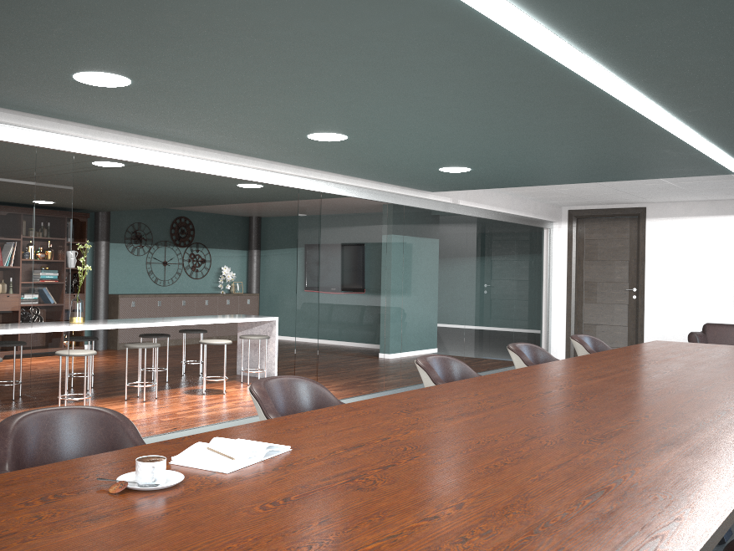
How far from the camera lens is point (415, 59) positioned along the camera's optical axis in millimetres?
2908

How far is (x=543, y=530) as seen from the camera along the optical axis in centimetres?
141

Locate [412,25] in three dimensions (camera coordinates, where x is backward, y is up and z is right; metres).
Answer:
(-2.51, 0.85, 0.15)

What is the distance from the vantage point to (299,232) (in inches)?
238

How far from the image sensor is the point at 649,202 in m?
9.55

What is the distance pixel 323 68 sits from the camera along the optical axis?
120 inches

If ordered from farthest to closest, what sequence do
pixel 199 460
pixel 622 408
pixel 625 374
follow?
1. pixel 625 374
2. pixel 622 408
3. pixel 199 460

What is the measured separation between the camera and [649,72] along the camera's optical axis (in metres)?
3.03

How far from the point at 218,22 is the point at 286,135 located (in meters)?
2.04

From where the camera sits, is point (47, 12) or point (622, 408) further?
point (622, 408)

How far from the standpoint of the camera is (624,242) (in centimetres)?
983

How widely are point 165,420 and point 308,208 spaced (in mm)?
2047

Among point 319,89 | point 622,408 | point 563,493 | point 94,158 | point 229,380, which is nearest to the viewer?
point 563,493

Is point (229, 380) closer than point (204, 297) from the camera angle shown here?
Yes

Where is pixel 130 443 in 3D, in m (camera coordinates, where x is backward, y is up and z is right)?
(-2.20, -0.50, -0.70)

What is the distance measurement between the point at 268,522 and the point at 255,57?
202 cm

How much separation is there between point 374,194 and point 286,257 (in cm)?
668

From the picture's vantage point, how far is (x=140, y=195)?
8.28m

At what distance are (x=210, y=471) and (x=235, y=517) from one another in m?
0.35

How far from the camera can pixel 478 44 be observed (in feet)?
8.88

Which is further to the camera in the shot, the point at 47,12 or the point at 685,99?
the point at 685,99

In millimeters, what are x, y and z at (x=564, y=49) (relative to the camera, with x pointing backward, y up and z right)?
(-2702, 821, 719)

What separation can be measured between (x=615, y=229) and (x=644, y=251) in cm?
48
